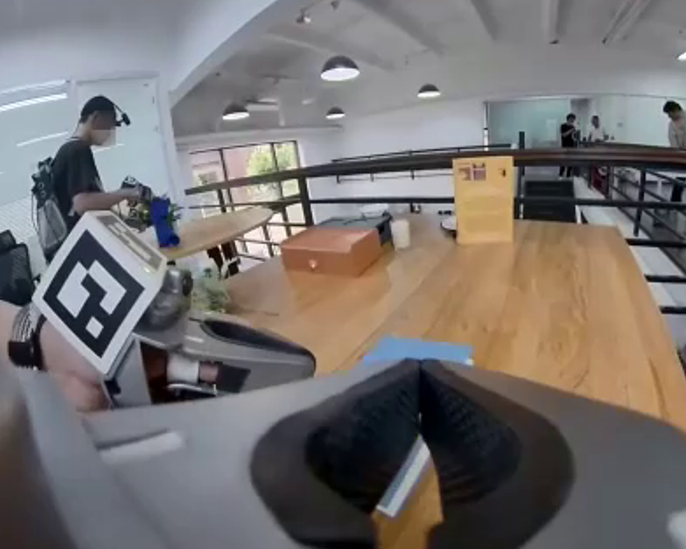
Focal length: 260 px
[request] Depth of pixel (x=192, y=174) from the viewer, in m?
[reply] 5.15 m
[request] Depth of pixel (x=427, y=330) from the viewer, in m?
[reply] 0.42 m
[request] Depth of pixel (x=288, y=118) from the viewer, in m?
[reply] 5.46 m
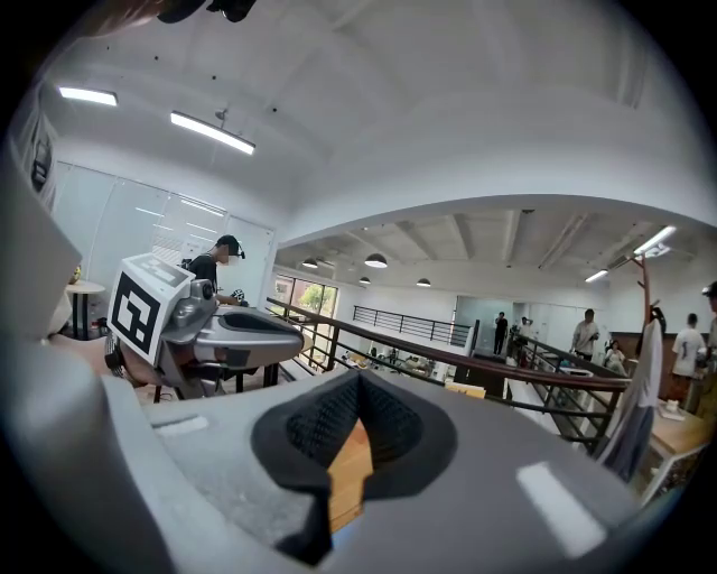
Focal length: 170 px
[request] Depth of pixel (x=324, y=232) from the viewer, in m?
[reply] 2.34 m
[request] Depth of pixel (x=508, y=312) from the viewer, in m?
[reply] 4.53 m
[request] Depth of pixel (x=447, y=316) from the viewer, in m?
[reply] 5.60 m
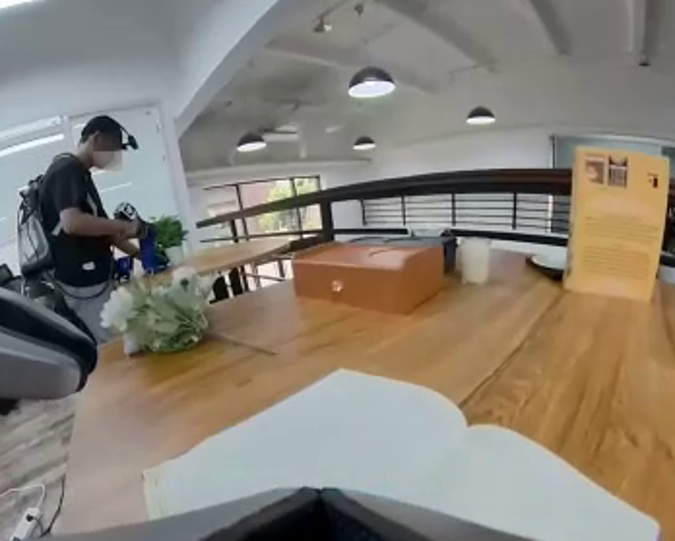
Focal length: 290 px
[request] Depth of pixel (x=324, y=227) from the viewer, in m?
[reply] 1.72 m
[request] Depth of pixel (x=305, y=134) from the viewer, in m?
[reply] 5.80 m
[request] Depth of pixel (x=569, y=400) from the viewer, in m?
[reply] 0.20 m
